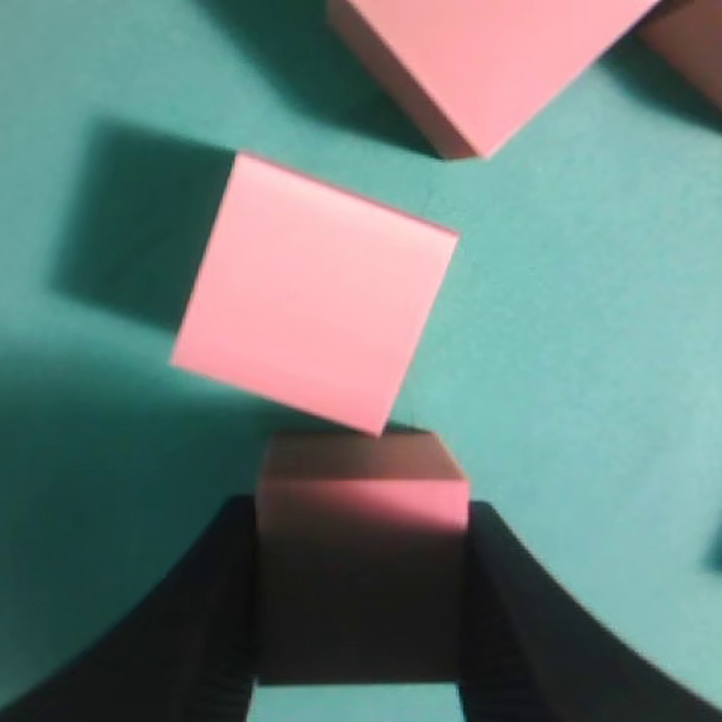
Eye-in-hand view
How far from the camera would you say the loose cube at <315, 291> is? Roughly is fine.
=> About 10 centimetres.
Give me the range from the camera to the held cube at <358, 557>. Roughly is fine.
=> It's roughly 10 centimetres from the lens.
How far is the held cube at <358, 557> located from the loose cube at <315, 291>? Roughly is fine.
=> Roughly 4 centimetres in a straight line.
